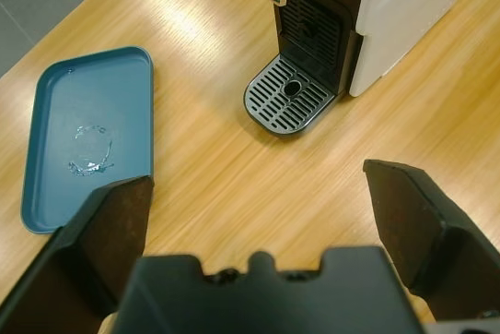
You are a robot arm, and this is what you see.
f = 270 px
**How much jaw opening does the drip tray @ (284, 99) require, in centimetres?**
about 7.4 cm

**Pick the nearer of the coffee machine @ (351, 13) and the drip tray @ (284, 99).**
the coffee machine

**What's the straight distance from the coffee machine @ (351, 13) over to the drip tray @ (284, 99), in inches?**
about 4.5 in

